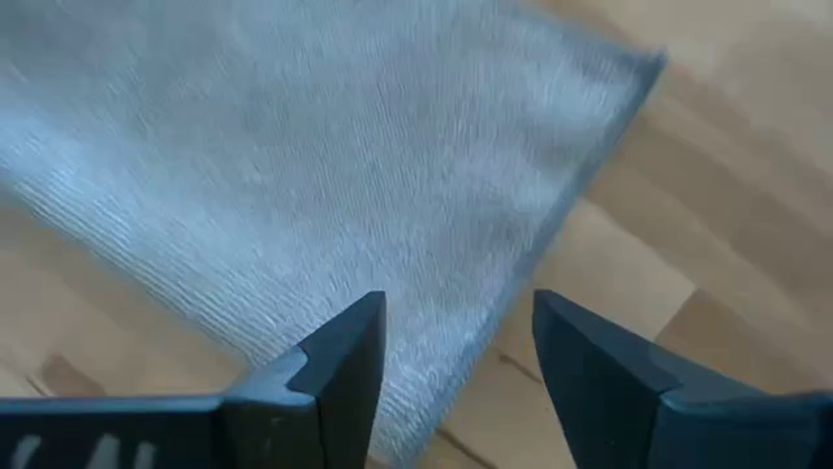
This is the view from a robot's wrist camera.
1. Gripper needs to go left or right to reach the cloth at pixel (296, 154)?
Left.
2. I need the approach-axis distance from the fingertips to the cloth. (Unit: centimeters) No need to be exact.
6 centimetres.
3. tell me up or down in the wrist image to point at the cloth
Up.
